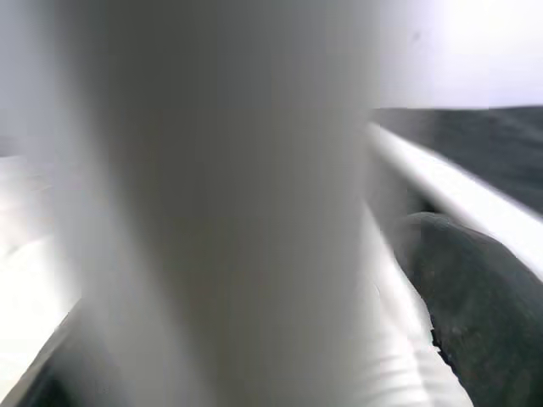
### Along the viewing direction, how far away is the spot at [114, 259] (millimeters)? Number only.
110

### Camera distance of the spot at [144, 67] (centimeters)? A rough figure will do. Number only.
8

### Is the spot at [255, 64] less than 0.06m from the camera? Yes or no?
no

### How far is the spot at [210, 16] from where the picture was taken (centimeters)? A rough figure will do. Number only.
9

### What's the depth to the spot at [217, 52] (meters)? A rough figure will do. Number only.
0.08

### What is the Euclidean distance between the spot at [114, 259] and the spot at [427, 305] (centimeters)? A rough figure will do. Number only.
9

